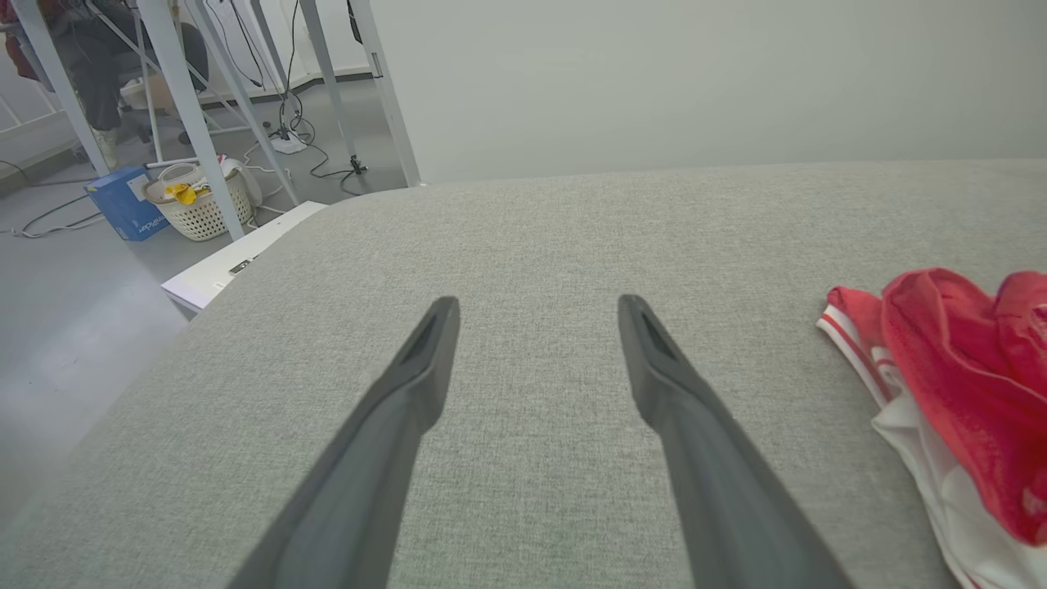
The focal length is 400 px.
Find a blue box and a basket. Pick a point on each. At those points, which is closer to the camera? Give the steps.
Blue box: at (132, 213), depth ≈ 118.9 cm
Basket: at (194, 218), depth ≈ 108.0 cm
Compare the depths: 108.0 < 118.9
Closer: basket
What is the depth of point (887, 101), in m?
0.463
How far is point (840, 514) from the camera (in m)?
0.136
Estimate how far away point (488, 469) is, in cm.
16.7
